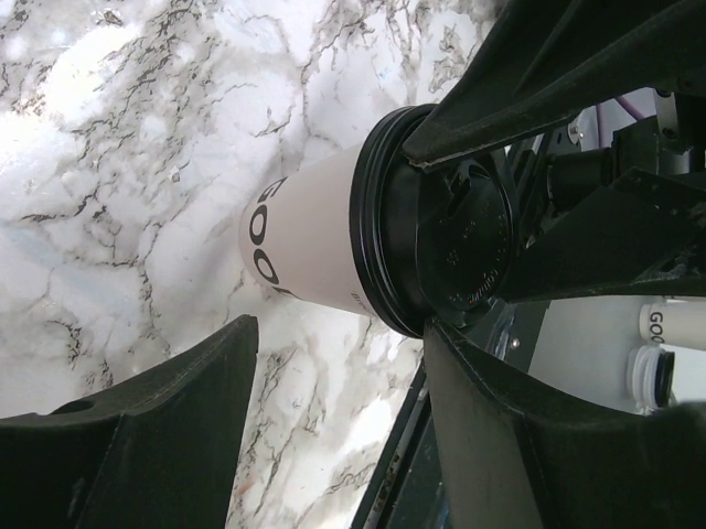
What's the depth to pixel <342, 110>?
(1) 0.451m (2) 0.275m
(2)
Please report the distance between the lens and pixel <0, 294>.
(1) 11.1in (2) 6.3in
(2)
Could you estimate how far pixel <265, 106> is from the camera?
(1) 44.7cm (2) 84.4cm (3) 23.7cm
(3)
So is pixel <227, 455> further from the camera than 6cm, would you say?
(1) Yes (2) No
(1)
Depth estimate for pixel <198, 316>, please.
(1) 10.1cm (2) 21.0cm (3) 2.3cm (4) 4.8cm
(2)
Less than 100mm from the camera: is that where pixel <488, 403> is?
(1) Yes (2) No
(1)
